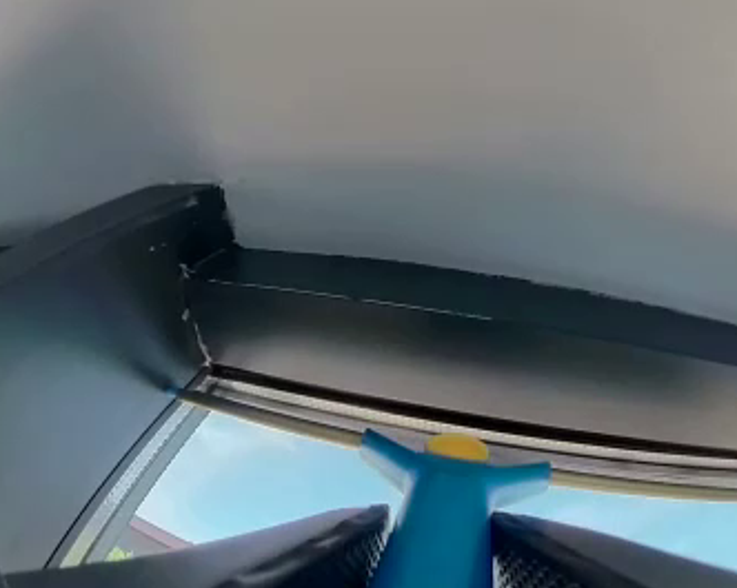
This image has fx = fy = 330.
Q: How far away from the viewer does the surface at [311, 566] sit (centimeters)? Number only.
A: 5.9
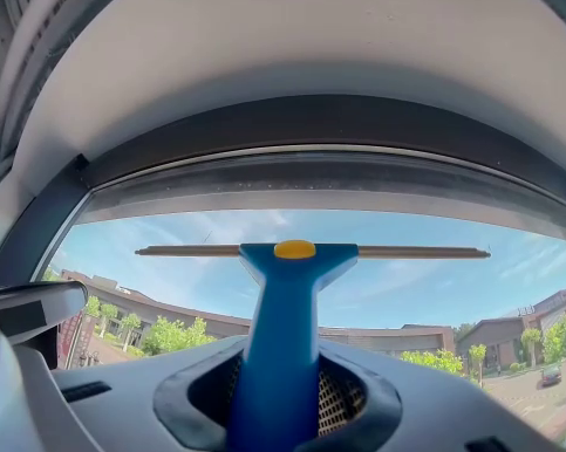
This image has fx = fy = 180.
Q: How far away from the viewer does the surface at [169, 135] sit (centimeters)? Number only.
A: 33.0
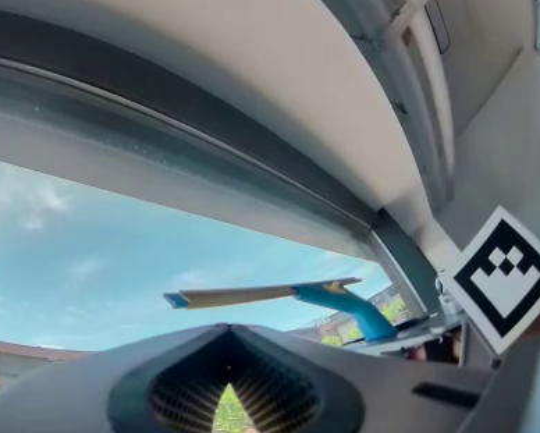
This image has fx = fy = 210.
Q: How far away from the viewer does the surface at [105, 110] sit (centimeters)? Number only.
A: 27.7
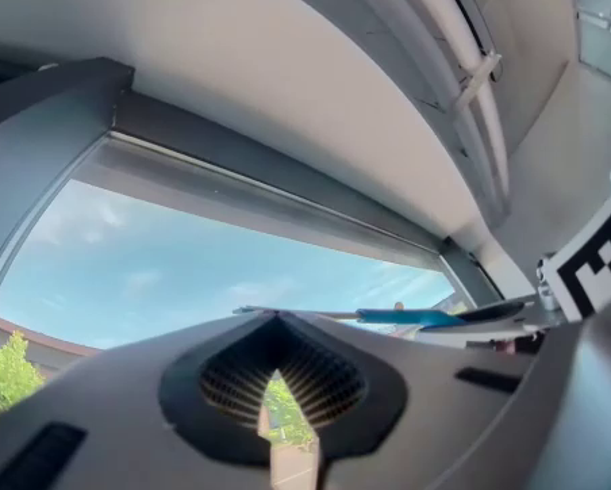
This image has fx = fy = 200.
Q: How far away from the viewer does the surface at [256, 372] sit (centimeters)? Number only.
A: 9.5
